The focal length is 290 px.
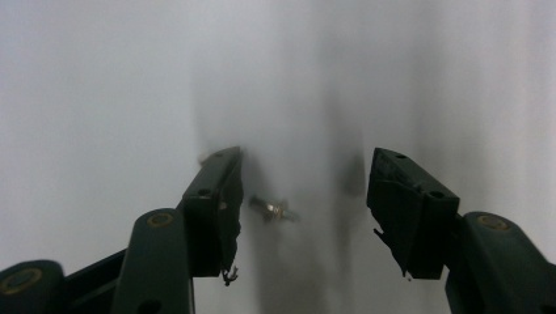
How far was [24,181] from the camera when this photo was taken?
0.353 feet

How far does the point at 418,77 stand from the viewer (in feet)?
0.357

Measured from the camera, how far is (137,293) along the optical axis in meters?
0.044

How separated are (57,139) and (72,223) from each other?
33 millimetres

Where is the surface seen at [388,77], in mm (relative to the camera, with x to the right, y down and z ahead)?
(43, -31, 108)

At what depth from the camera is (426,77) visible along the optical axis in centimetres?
10.9

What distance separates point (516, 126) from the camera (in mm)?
113

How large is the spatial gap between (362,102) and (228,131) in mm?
52

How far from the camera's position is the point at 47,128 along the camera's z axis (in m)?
0.105

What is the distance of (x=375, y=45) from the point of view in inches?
4.19

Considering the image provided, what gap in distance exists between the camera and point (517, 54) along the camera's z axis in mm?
109

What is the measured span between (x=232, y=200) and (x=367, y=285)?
7.6 cm

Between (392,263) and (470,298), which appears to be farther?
(392,263)

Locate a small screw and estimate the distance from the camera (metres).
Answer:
(276, 209), 0.113 metres

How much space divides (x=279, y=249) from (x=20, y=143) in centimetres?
10.7

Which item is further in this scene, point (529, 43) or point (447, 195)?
point (529, 43)

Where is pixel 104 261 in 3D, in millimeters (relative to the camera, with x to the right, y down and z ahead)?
(-38, 22, 61)
